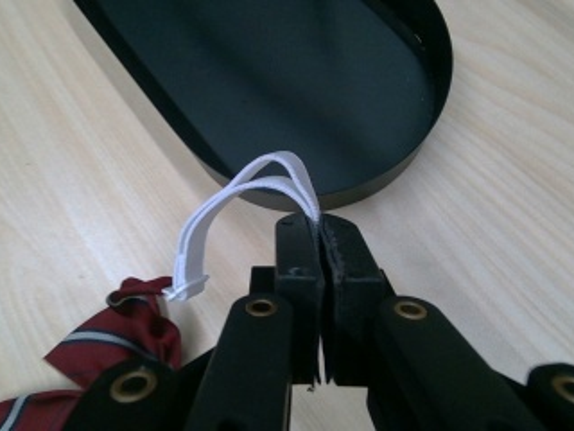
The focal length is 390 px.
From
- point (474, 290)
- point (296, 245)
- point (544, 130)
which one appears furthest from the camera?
point (544, 130)

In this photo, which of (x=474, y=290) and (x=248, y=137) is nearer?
(x=474, y=290)

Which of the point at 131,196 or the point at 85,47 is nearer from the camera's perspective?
the point at 131,196

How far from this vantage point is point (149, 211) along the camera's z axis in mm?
220

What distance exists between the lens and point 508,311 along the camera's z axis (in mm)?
196

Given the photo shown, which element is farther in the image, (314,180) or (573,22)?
(573,22)

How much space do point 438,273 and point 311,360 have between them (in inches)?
5.71

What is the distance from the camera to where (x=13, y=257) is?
21.8 cm

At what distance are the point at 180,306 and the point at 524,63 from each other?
0.791ft

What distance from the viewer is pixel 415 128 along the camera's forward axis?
0.221 m

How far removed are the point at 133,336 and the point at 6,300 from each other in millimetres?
83

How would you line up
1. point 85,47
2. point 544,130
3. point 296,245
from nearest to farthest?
point 296,245
point 544,130
point 85,47

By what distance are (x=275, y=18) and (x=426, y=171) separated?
0.134 m

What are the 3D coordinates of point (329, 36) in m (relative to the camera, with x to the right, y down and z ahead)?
(0.026, -0.110, 0.240)

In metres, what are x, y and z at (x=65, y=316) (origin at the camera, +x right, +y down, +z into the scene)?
(-0.120, 0.055, 0.207)

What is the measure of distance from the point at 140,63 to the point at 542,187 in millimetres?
248

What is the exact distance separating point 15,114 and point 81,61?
0.178ft

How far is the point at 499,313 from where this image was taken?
7.71 inches

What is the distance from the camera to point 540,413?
54 millimetres

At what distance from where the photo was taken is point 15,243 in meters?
0.221

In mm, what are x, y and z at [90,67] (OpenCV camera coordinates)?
(-129, -98, 251)

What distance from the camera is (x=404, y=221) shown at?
0.211 m

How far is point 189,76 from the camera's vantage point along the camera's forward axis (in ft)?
0.790
